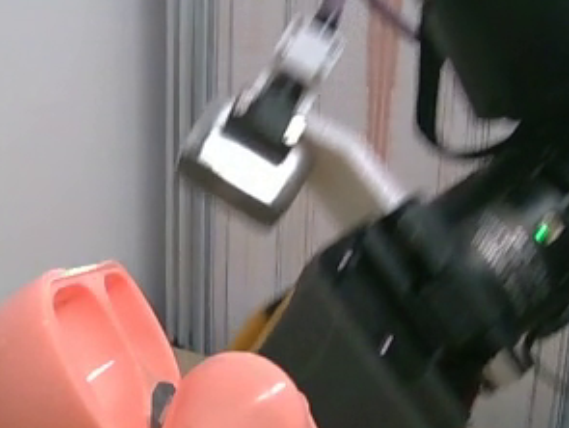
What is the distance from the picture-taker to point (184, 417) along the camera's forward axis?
7.3 centimetres

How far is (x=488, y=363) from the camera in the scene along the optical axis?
22.1 cm

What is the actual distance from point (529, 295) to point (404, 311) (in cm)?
5.0

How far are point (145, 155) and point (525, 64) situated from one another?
810 mm

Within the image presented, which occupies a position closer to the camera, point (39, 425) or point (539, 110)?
point (39, 425)

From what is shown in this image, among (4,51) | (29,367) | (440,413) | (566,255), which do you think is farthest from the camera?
(4,51)

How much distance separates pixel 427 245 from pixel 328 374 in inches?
1.82

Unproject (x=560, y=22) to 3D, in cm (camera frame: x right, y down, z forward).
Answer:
(8.3, -5.8, 23.9)

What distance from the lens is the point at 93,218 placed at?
3.060 ft

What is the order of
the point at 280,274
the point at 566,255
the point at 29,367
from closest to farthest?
the point at 29,367, the point at 566,255, the point at 280,274

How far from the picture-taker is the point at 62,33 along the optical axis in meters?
0.852

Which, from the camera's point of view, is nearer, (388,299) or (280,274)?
(388,299)

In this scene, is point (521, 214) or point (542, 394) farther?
point (542, 394)

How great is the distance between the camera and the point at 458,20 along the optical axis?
246 millimetres

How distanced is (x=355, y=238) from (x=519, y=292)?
0.196ft

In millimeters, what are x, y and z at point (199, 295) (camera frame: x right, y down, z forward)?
(-115, 111, 1009)

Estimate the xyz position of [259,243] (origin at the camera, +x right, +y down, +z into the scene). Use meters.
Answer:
(-0.033, 0.038, 0.952)

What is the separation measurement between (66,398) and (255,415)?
0.018 m

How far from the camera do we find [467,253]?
0.238 metres

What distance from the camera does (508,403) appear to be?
2.707ft

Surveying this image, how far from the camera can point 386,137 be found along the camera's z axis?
0.848 metres

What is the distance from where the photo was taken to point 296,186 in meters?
0.251

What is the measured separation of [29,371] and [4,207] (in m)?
0.794
